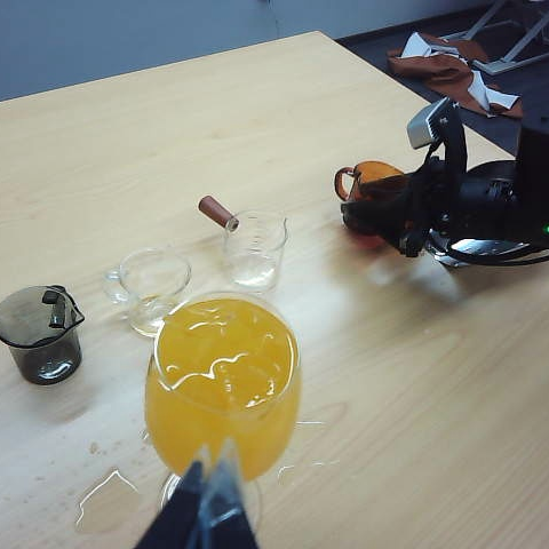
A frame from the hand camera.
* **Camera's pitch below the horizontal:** 47°
